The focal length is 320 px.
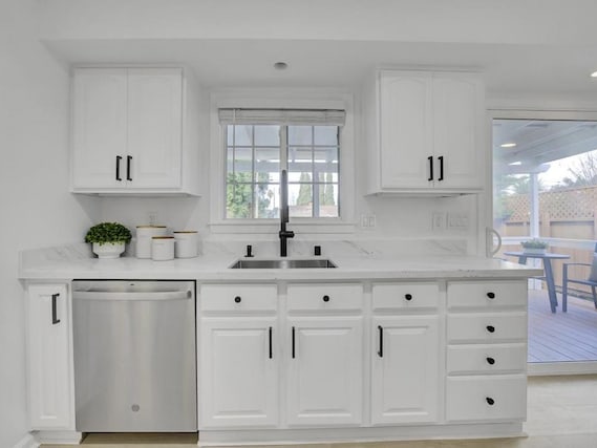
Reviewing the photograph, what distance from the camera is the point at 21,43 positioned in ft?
5.24

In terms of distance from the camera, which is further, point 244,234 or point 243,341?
point 244,234

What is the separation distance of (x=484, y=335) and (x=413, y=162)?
1.07 metres

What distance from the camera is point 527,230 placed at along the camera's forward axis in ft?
8.26

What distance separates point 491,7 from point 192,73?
1.81 metres

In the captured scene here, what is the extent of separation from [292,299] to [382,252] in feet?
3.24

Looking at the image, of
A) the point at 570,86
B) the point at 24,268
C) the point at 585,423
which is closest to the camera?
the point at 24,268

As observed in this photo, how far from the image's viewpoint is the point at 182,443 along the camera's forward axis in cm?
168

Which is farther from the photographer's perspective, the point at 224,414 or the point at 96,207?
the point at 96,207

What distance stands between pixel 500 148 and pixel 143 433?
10.2 ft

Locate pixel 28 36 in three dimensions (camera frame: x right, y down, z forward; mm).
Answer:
(-1427, -993, 1642)

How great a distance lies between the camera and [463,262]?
6.34ft

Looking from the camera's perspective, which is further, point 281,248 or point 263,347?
point 281,248

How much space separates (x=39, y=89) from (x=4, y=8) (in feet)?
1.22

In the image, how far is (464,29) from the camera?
70.0 inches

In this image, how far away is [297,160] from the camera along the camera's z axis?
8.13ft

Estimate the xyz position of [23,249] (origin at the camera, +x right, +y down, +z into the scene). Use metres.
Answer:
(-1.42, 0.13, 1.60)

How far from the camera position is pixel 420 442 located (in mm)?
1740

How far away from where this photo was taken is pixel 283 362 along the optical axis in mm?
1669

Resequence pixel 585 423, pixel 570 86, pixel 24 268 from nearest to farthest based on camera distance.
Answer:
pixel 24 268, pixel 585 423, pixel 570 86

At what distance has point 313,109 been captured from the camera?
236 centimetres

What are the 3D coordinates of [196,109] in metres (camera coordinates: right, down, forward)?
(-0.71, -0.80, 2.18)

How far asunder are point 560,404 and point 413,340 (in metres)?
1.29
